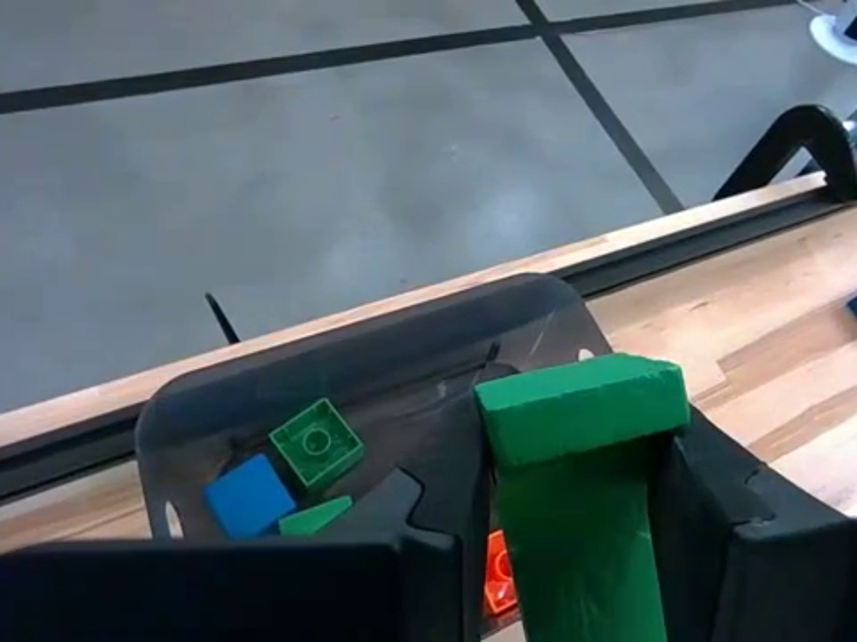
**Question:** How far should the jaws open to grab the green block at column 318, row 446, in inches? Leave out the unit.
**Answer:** 1.2

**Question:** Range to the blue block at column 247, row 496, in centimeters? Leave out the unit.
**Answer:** 24.6

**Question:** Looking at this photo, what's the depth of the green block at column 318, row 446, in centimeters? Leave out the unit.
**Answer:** 27.5

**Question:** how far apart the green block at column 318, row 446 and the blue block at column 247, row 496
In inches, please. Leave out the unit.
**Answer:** 1.5

